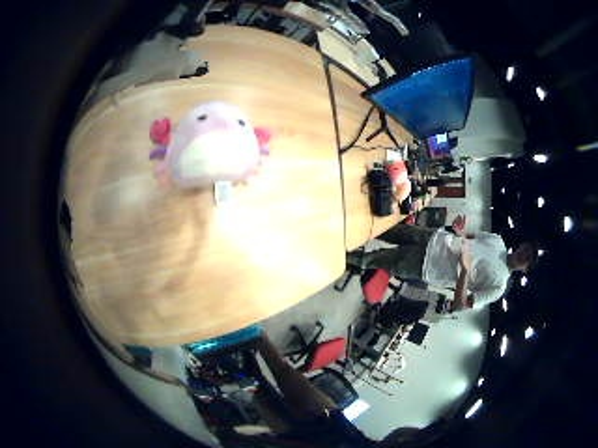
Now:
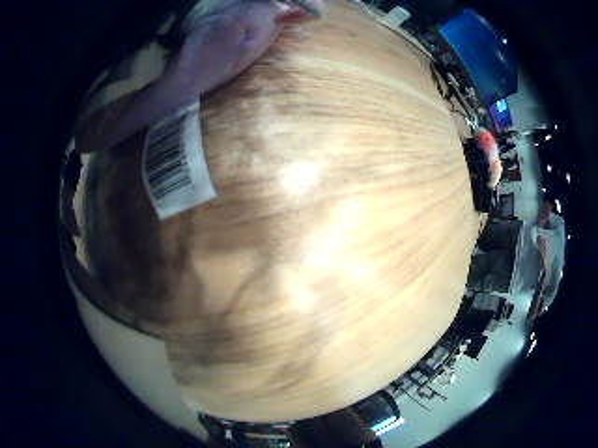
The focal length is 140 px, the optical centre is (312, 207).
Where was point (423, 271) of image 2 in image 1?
[298, 225]
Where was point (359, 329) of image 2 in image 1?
[275, 235]
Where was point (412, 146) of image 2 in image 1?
[298, 186]
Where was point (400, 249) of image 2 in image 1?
[288, 215]
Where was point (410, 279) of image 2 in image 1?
[292, 225]
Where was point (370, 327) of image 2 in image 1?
[279, 236]
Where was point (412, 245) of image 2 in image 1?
[292, 215]
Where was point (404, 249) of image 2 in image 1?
[289, 215]
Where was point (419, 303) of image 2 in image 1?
[299, 237]
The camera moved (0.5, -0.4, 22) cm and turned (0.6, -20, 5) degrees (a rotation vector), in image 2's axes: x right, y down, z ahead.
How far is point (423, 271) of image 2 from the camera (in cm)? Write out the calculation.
In image 1: (298, 225)
Lens distortion: too large to triangulate
Depth ~ 7.2 cm
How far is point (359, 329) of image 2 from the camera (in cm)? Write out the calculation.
In image 1: (275, 235)
Lens distortion: too large to triangulate
Depth ~ 5.5 cm
